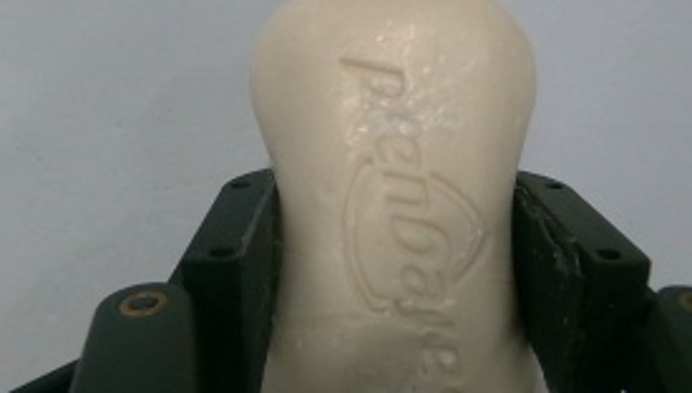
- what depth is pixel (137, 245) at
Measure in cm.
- approximately 12.8 cm
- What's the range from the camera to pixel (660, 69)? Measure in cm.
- approximately 14.6 cm
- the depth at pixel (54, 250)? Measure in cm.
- approximately 12.6 cm
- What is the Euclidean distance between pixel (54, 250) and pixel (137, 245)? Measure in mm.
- approximately 19 mm
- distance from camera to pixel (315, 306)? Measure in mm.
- approximately 78 mm
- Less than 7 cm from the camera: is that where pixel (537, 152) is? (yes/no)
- no
